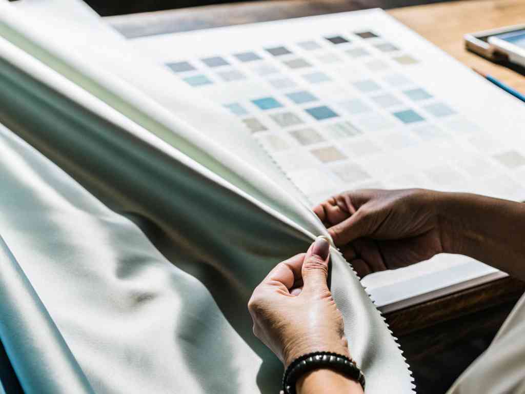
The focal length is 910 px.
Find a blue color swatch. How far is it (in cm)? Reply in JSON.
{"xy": [440, 110], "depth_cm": 108.1}
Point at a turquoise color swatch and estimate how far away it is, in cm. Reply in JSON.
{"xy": [267, 103], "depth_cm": 106.4}
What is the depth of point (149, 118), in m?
0.824
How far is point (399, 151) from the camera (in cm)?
99.8
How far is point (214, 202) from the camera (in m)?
0.768
